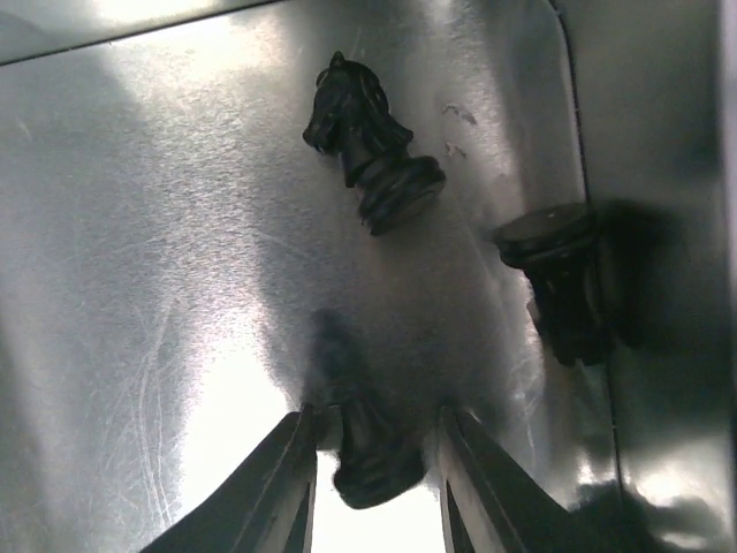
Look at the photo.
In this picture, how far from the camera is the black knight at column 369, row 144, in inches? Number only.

3.1

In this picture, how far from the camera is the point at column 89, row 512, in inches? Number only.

4.2

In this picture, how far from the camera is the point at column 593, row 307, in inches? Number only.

3.5

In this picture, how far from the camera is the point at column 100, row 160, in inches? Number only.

3.7

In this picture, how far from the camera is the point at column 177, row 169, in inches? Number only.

3.7

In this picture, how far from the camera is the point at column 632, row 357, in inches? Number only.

3.2

